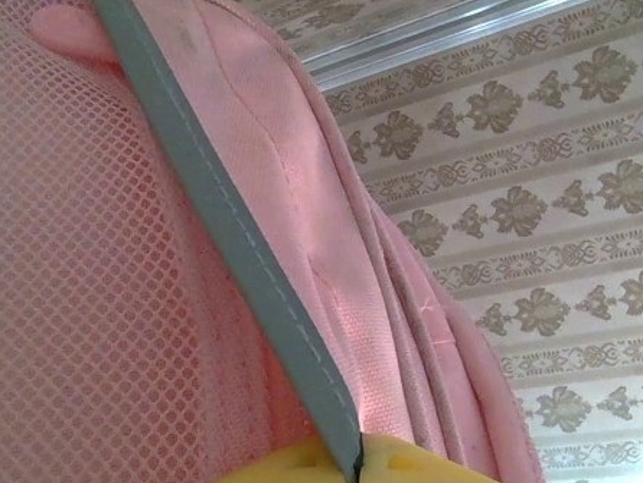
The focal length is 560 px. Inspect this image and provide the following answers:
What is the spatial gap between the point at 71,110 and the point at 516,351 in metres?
0.753

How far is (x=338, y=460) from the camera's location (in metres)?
0.077

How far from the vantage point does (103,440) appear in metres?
0.100

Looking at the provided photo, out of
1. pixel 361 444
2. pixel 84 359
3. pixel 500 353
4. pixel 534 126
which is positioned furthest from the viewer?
pixel 500 353

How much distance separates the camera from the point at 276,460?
79mm

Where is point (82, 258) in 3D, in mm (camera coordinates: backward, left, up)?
(-107, 45, -3)

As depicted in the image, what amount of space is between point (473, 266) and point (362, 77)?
30.6cm

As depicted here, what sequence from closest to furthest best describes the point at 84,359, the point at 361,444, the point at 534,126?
the point at 361,444, the point at 84,359, the point at 534,126

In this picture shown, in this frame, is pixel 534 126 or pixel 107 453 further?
pixel 534 126

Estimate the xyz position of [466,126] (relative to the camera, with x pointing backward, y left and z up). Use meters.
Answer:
(-0.750, -0.195, 0.154)

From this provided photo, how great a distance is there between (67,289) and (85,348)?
11 mm

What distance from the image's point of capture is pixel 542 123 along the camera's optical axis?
0.714 m

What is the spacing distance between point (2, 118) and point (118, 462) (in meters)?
0.068

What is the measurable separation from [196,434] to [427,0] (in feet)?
2.149

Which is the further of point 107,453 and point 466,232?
point 466,232

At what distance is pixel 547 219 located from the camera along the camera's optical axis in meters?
0.730

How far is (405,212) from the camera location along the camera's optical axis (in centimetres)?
79.9

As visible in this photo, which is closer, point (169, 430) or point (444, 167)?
point (169, 430)

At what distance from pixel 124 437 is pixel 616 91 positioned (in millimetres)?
733

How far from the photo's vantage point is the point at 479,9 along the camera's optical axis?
0.700 m

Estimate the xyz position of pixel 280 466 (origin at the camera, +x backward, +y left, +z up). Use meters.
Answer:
(-0.077, 0.006, -0.031)

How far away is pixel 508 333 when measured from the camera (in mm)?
771

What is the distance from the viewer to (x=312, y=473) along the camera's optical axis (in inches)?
2.95
